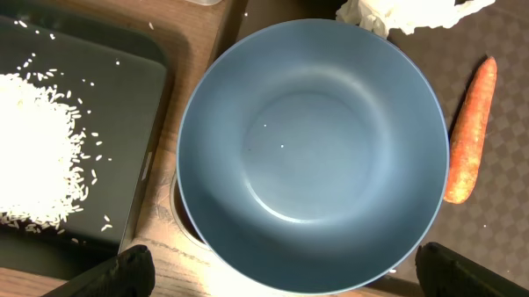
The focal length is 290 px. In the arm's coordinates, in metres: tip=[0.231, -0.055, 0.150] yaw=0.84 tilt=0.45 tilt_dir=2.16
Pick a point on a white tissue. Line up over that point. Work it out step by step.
White tissue: pixel (380, 16)
Where the gripper would land: (261, 193)
Offset right in the picture ~ 0.096 m
Offset up in the picture ~ 0.149 m
Picture right, in the arm's axes = (cos(yaw), sin(yaw)) = (cos(0.84), sin(0.84)) = (0.667, 0.745)
Picture up, in the arm's axes = (-sin(yaw), cos(yaw)) = (-0.745, 0.667)
Move = offset right * picture right + offset up * picture up = 0.096 * (0.667, 0.745) + 0.149 * (-0.745, 0.667) = (-0.047, 0.171) m
Goal = tip + move = (0.231, -0.055) + (-0.047, 0.171) = (0.184, 0.116) m
Distance to move = sqrt((-0.047)**2 + 0.171**2) = 0.177 m
Already lined up (within 0.02 m)? 0.177 >= 0.02, so no
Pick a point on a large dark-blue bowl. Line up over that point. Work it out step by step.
Large dark-blue bowl: pixel (313, 148)
Where the gripper would land: (261, 193)
Offset right in the picture ~ 0.045 m
Offset up in the picture ~ 0.039 m
Picture right, in the arm's axes = (cos(yaw), sin(yaw)) = (cos(0.84), sin(0.84)) = (0.667, 0.745)
Picture up, in the arm's axes = (-sin(yaw), cos(yaw)) = (-0.745, 0.667)
Move = offset right * picture right + offset up * picture up = 0.045 * (0.667, 0.745) + 0.039 * (-0.745, 0.667) = (0.001, 0.060) m
Goal = tip + move = (0.231, -0.055) + (0.001, 0.060) = (0.232, 0.005) m
Distance to move = sqrt(0.001**2 + 0.060**2) = 0.060 m
Already lined up (within 0.02 m)? 0.060 >= 0.02, so no
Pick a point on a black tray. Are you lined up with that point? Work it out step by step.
Black tray: pixel (126, 100)
Where the gripper would land: (261, 193)
Offset right in the picture ~ -0.113 m
Offset up in the picture ~ 0.078 m
Picture right, in the arm's axes = (cos(yaw), sin(yaw)) = (cos(0.84), sin(0.84)) = (0.667, 0.745)
Picture up, in the arm's axes = (-sin(yaw), cos(yaw)) = (-0.745, 0.667)
Move = offset right * picture right + offset up * picture up = -0.113 * (0.667, 0.745) + 0.078 * (-0.745, 0.667) = (-0.133, -0.032) m
Goal = tip + move = (0.231, -0.055) + (-0.133, -0.032) = (0.098, -0.087) m
Distance to move = sqrt((-0.133)**2 + (-0.032)**2) = 0.137 m
Lined up (within 0.02 m)? 0.137 >= 0.02, so no
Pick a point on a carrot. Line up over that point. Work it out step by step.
Carrot: pixel (469, 131)
Where the gripper would land: (261, 193)
Offset right in the picture ~ 0.178 m
Offset up in the picture ~ 0.056 m
Picture right, in the arm's axes = (cos(yaw), sin(yaw)) = (cos(0.84), sin(0.84)) = (0.667, 0.745)
Picture up, in the arm's axes = (-sin(yaw), cos(yaw)) = (-0.745, 0.667)
Move = offset right * picture right + offset up * picture up = 0.178 * (0.667, 0.745) + 0.056 * (-0.745, 0.667) = (0.077, 0.170) m
Goal = tip + move = (0.231, -0.055) + (0.077, 0.170) = (0.308, 0.115) m
Distance to move = sqrt(0.077**2 + 0.170**2) = 0.187 m
Already lined up (within 0.02 m)? 0.187 >= 0.02, so no
